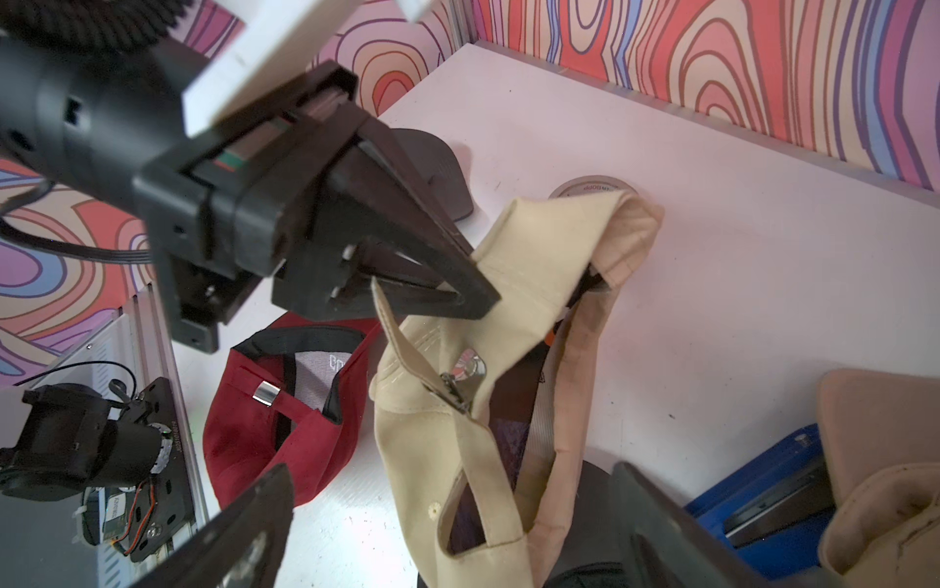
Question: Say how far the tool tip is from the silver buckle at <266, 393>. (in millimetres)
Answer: about 311 mm

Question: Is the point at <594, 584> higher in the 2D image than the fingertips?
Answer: no

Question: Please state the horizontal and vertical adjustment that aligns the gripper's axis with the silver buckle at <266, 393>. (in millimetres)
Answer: 194 mm left, 147 mm down

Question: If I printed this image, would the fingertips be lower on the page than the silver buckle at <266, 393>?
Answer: yes

